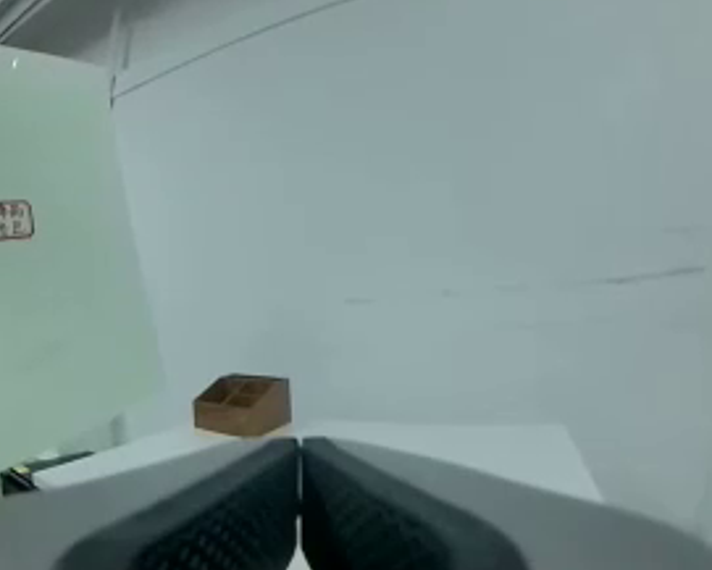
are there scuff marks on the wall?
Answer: yes, a few dark ones
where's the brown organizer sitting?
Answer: it's on the white table, near the wall behind it.
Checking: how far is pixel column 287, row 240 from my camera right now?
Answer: 130.1 cm
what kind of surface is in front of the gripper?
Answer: a plain white tabletop
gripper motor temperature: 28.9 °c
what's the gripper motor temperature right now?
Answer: the gripper motor is at 28.9 °c.
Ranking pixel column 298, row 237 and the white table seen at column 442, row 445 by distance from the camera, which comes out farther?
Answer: pixel column 298, row 237
